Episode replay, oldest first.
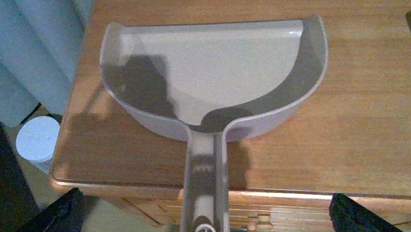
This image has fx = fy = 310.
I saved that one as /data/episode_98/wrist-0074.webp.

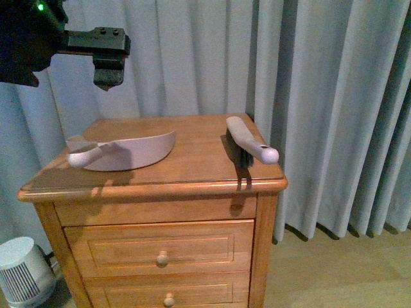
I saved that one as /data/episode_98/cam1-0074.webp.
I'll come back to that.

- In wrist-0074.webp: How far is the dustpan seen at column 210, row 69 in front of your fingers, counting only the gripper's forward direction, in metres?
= 0.250
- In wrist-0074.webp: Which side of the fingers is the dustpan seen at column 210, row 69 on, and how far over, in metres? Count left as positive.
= -0.026
